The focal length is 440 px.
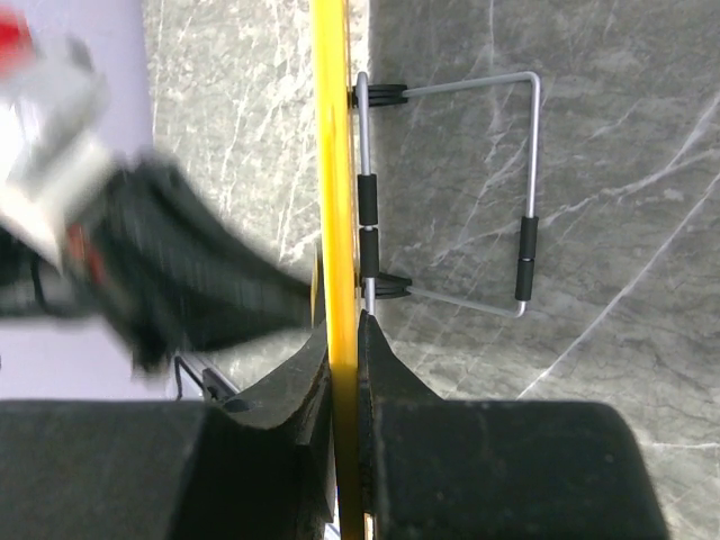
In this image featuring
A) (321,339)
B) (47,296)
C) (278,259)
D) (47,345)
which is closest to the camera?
(321,339)

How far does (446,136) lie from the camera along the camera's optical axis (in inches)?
12.27

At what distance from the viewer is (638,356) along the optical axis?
9.86 inches

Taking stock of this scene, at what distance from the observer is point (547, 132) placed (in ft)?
0.86

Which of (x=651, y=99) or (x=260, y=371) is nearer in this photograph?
(x=651, y=99)

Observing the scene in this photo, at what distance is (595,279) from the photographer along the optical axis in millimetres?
259

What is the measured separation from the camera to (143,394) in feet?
2.88

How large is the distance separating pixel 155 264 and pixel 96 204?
3.6cm

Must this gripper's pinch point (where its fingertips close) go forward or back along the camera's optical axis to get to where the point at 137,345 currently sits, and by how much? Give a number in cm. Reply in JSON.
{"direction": "forward", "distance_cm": 7.0}

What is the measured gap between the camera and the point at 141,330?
218 millimetres

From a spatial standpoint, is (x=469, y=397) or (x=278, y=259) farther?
(x=278, y=259)

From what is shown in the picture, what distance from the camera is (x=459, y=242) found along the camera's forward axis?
322mm

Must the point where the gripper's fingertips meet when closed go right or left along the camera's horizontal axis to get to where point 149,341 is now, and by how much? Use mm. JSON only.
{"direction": "left", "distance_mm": 106}

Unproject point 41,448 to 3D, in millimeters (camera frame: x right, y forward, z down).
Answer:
(-23, 31, 13)

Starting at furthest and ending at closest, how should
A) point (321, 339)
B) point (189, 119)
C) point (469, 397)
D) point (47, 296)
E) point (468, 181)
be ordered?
1. point (189, 119)
2. point (469, 397)
3. point (468, 181)
4. point (47, 296)
5. point (321, 339)

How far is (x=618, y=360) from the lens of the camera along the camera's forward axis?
0.26 metres

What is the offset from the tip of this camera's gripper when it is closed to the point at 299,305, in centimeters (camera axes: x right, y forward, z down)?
(-3.1, 8.7, 0.2)

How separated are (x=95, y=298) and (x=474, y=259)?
0.23 meters

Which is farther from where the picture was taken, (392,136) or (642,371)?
(392,136)

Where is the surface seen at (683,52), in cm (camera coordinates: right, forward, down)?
(15.0, 20.9, -10.3)

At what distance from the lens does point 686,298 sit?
8.97 inches

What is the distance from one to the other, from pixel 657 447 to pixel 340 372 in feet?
0.81

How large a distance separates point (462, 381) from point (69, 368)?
0.74 meters

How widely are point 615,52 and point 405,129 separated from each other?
14.8cm

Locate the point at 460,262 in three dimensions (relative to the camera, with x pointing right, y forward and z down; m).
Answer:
(0.068, 0.325, -0.004)

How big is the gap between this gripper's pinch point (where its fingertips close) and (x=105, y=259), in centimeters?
11.6

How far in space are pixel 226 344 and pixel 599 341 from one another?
218mm
